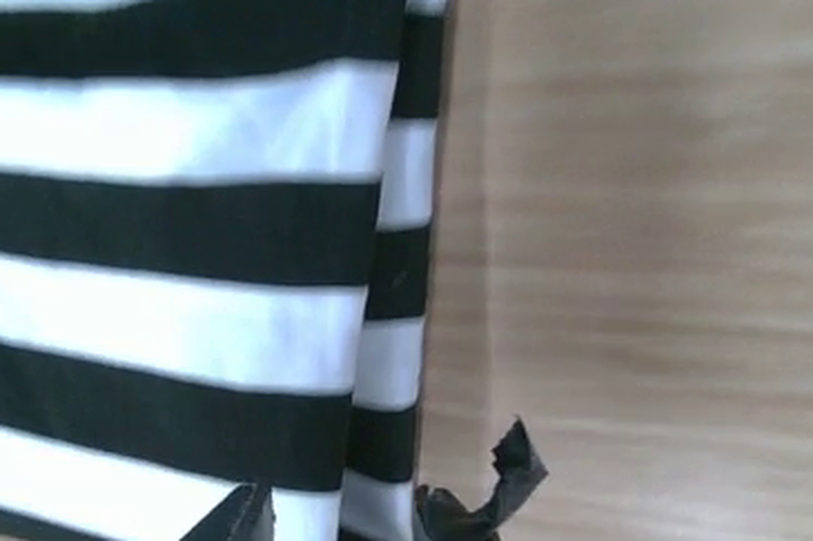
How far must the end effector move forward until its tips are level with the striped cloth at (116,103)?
71 mm more.
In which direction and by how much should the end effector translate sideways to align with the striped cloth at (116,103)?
Something like 44 mm left.
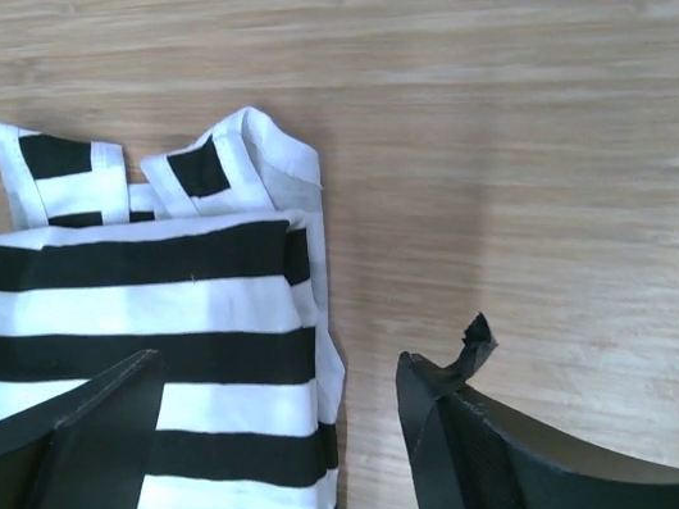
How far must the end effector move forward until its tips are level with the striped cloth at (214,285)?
37 mm more.
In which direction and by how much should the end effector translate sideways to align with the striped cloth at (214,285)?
Something like 23 mm left.
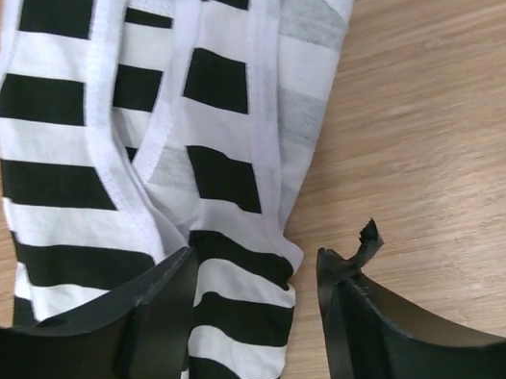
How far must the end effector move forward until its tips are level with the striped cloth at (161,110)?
57 mm more.
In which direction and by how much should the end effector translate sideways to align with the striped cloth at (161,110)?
Something like 42 mm left.
